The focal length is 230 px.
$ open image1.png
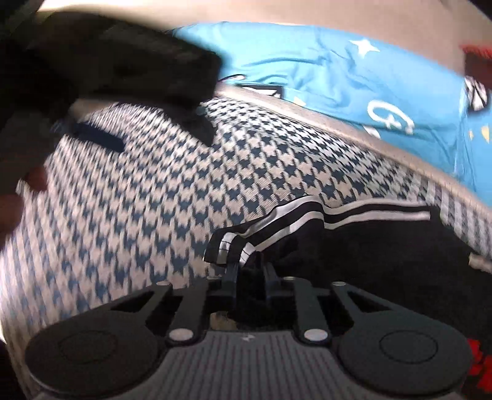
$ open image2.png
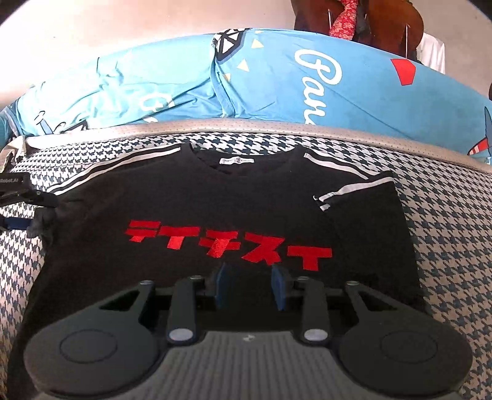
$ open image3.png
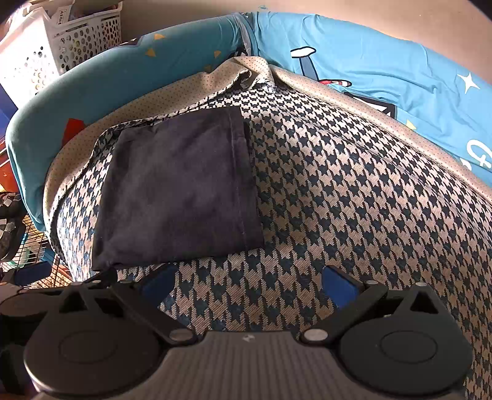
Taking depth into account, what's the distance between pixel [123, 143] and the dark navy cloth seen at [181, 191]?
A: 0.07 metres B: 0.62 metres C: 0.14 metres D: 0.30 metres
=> C
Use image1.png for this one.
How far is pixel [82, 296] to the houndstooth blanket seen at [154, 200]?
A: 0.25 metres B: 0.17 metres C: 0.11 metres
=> C
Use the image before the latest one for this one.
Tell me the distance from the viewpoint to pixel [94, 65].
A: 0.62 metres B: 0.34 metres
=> B
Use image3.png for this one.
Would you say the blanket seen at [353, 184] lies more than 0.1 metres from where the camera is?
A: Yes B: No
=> A
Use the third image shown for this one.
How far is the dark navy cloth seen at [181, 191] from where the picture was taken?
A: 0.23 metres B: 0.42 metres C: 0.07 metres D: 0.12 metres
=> A
